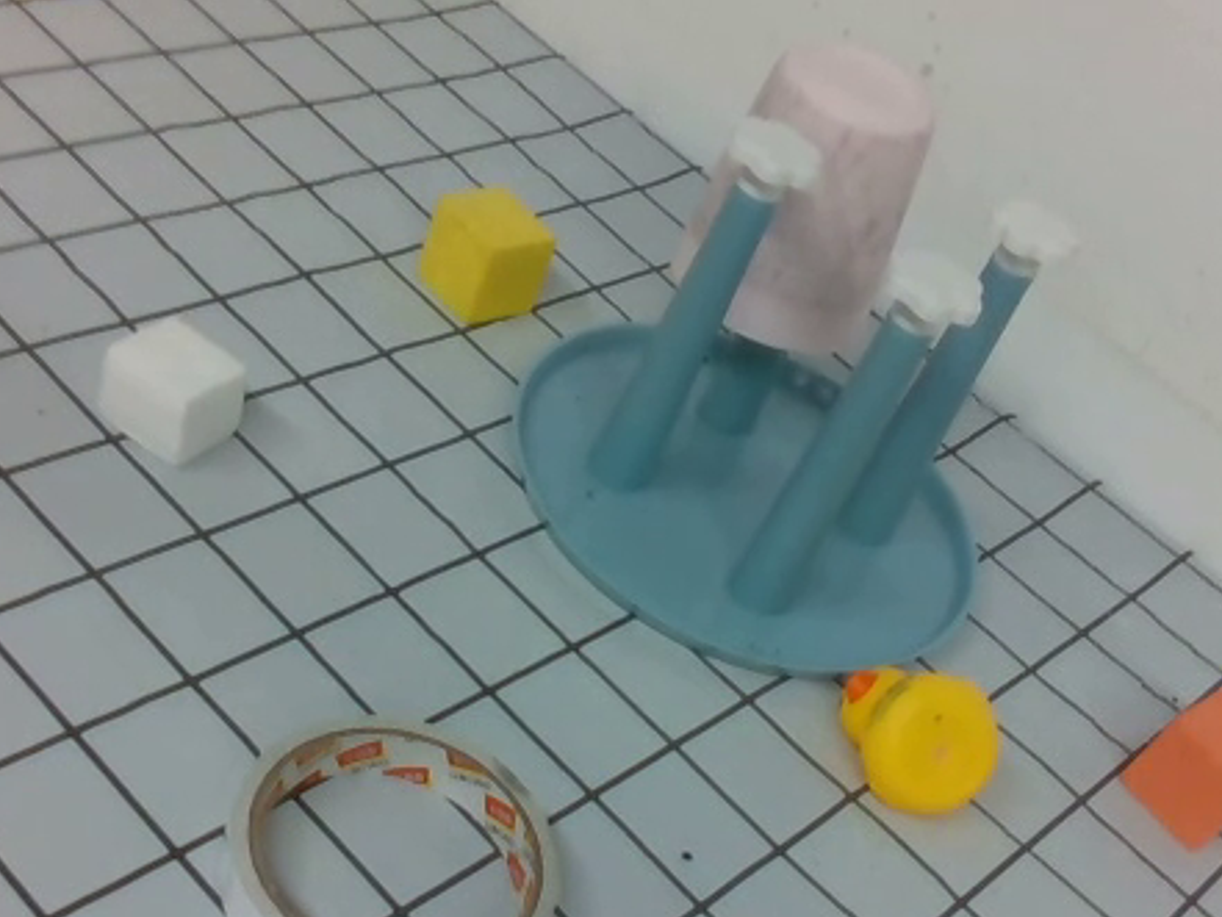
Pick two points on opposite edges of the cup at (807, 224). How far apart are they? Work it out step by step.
Real span: about 10.1 cm
Edge pixels: (768, 343), (866, 52)
Apparent span = sqrt((866 - 768)^2 + (343 - 52)^2) = 307 px
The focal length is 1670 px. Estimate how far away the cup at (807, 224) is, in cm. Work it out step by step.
Depth = focal length * real span / apparent span = 1670 * 10.1 / 307 = 54.9 cm
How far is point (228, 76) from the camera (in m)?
0.725
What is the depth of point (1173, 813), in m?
0.595
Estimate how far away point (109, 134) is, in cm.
67.0
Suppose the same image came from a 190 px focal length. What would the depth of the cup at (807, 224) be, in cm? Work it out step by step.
Depth = focal length * real span / apparent span = 190 * 10.1 / 307 = 6.3 cm
